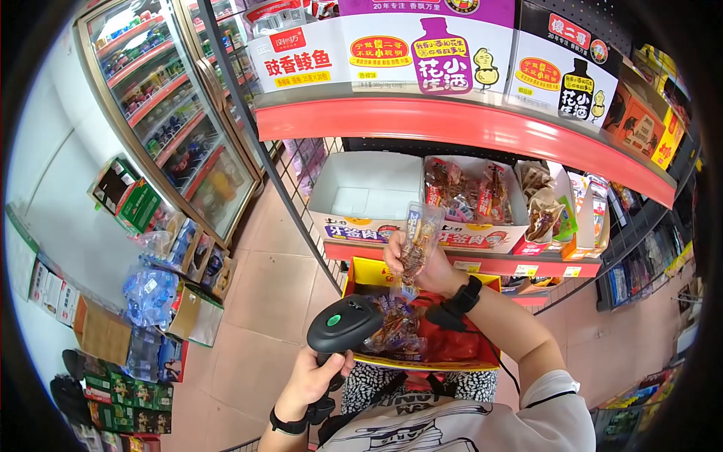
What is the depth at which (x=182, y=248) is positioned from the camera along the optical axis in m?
0.857

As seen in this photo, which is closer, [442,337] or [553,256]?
[553,256]

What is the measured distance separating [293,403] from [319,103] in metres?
0.967

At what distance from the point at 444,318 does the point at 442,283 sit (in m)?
0.065

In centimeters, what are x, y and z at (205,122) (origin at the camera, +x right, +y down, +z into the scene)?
(-157.9, -105.3, 181.7)

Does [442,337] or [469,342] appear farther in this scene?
[442,337]

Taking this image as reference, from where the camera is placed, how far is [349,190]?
0.563 metres

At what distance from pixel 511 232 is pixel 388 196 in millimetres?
291

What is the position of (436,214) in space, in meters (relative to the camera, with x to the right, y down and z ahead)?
(0.102, -0.014, 0.292)

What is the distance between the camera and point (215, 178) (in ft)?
4.163

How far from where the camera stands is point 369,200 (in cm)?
54.0

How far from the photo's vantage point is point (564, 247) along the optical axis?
36.6cm

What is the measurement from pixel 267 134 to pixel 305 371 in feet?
3.709

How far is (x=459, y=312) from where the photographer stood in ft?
1.052

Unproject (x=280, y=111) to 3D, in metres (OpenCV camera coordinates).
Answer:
(-0.354, -0.513, 0.917)

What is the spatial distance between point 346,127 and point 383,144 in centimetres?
38.4

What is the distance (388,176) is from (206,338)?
124.6 centimetres

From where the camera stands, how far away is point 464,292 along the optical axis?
307 mm

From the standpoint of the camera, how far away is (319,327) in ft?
0.798

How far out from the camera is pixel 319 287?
3.945 ft
